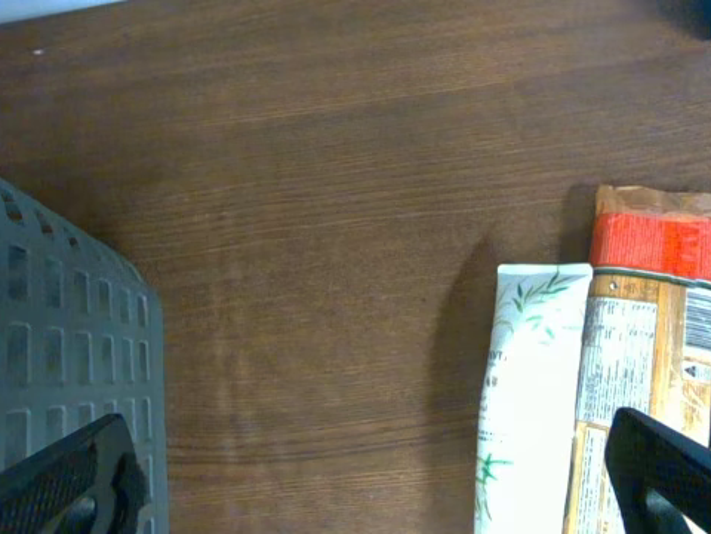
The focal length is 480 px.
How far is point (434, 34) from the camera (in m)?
0.408
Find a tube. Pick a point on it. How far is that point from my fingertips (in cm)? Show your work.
Where the fingertips would meet: pixel (368, 439), depth ~ 9.5 cm
Tube: pixel (528, 399), depth ~ 29.6 cm
Forward = object depth - fingertip depth = 29.6 - 9.5 = 20.1 cm
Right of the fingertips ~ 9.6 cm
Down from the fingertips ~ 4.7 cm
Total distance = sqrt(forward**2 + right**2 + down**2) = sqrt(20.1**2 + 9.6**2 + 4.7**2) = 22.8 cm
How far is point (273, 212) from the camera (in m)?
0.389
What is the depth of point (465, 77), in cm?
39.6
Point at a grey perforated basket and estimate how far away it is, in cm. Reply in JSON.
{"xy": [31, 350], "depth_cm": 21.3}
